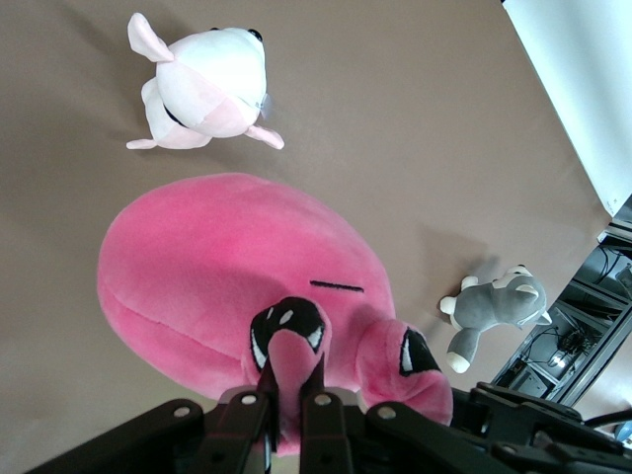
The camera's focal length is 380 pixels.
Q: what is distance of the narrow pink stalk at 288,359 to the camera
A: 5.3 in
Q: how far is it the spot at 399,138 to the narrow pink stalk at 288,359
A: 22.6 in
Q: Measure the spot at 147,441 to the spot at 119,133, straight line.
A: 17.9 in
